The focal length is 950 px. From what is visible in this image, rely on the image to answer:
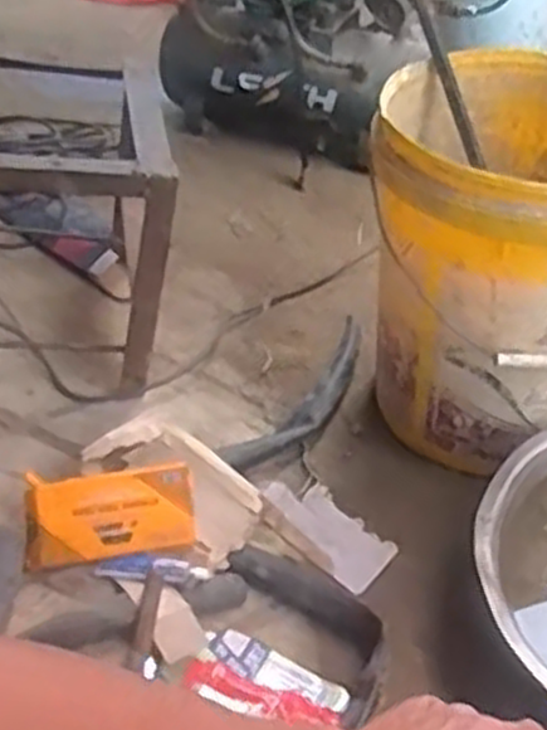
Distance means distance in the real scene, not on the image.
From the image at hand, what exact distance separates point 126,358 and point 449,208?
402 millimetres

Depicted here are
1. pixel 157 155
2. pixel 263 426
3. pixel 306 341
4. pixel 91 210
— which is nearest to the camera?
pixel 157 155

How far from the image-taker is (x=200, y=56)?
155.2 centimetres

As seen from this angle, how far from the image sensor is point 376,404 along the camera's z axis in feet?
3.54

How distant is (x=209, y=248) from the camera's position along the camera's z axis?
1332mm

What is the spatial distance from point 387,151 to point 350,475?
348mm

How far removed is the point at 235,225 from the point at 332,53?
330mm

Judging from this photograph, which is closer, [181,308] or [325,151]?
[181,308]

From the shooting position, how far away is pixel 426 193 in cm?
83.8

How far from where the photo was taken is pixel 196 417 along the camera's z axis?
106.9cm

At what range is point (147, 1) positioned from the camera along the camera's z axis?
207.4 centimetres

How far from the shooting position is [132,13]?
208.9cm

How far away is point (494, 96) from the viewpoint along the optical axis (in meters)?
1.04

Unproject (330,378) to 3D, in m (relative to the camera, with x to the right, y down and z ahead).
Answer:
(0.067, 0.015, 1.108)

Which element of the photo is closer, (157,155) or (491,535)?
(491,535)

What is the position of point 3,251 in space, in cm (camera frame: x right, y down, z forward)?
(-34.0, -14.5, 123.6)

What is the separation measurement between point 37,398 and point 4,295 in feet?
0.63

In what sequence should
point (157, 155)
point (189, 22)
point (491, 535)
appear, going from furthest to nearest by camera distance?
1. point (189, 22)
2. point (157, 155)
3. point (491, 535)

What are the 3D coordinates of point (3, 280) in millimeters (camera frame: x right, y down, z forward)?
(-331, -105, 1204)

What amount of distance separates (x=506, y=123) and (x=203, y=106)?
0.67m

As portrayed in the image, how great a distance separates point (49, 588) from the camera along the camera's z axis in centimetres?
86.6

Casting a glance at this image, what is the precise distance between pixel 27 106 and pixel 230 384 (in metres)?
0.77

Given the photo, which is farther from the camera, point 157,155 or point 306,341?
point 306,341
